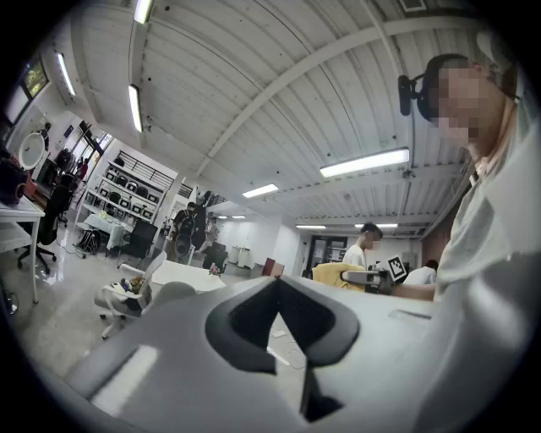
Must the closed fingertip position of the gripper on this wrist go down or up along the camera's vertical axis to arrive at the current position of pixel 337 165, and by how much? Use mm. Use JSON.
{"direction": "up", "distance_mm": 738}

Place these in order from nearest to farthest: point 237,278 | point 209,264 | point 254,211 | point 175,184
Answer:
point 209,264 → point 175,184 → point 237,278 → point 254,211

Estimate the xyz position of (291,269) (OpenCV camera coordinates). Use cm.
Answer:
(76.7, 226.2, 503.5)

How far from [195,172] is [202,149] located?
1.396 metres

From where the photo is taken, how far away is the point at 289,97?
3.945 ft

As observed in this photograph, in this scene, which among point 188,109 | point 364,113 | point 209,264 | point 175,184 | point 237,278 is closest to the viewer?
point 364,113

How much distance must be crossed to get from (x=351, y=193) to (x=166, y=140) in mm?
4641

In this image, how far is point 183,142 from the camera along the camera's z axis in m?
2.326

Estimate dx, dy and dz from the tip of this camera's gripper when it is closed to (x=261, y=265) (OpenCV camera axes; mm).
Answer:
(-407, 1778, 4274)

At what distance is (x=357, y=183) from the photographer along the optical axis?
213.5 cm

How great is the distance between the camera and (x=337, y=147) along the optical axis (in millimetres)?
1704

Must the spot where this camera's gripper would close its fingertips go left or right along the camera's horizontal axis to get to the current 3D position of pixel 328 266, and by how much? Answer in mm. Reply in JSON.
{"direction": "right", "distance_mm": 145}

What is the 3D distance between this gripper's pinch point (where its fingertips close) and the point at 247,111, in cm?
188.5

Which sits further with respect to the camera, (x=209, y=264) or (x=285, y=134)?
(x=209, y=264)

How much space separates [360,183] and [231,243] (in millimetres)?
5864

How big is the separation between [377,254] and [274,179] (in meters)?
4.578

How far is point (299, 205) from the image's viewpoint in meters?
4.047

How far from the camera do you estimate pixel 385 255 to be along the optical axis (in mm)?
3650

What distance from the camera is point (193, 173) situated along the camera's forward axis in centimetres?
355.0

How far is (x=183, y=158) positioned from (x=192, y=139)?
3.704 ft

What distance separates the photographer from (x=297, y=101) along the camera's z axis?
1.235 meters

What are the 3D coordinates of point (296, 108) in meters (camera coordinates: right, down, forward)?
(0.298, -1.351, 1.326)

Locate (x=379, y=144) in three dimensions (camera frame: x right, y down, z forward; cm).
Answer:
(152.2, -100.9, 135.1)

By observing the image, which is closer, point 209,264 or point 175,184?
point 209,264

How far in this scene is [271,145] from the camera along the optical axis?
6.743 feet

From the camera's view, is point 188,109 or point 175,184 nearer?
point 188,109

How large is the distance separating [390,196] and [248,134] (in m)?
3.211
